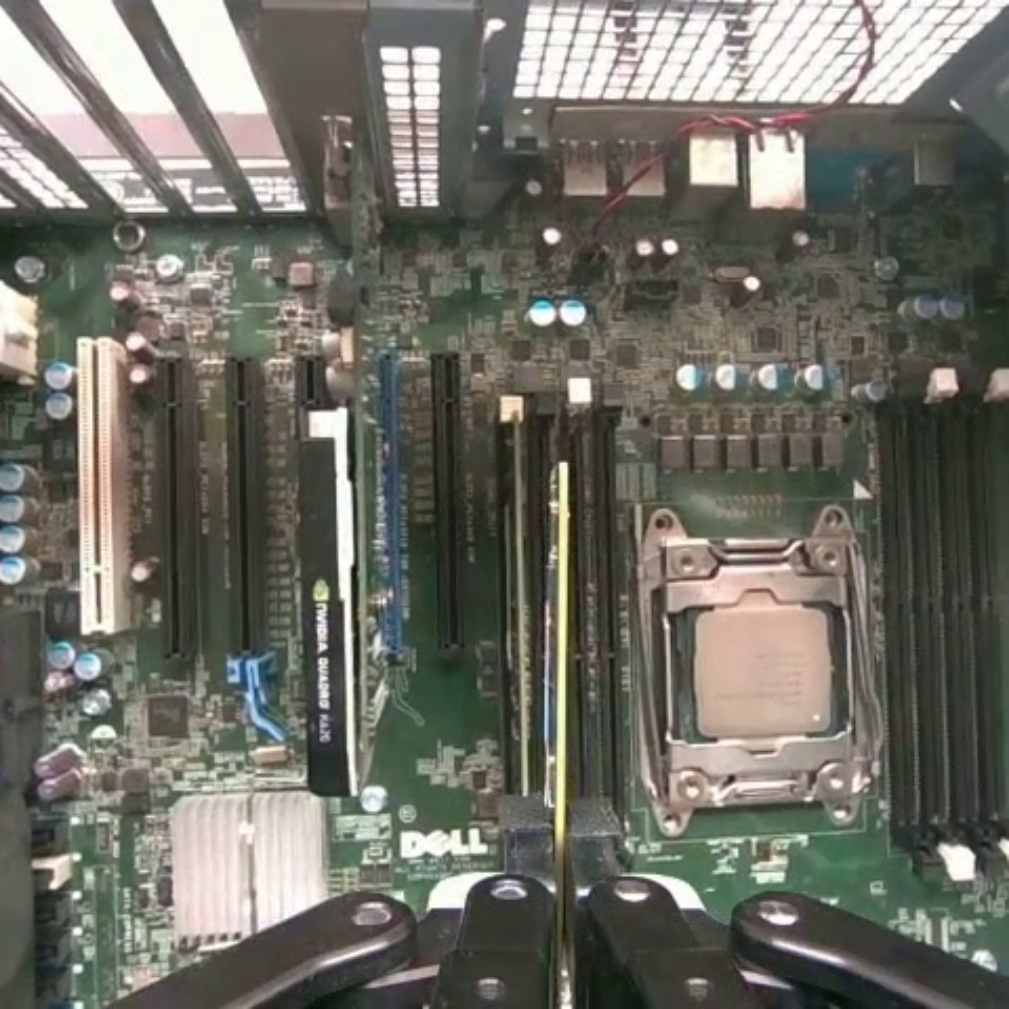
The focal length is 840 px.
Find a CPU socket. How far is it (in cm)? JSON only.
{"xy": [759, 713], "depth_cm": 25.8}
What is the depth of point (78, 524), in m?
0.249
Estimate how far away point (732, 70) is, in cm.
21.3
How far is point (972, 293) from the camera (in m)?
0.273
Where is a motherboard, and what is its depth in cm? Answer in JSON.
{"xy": [427, 537], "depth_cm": 25.8}
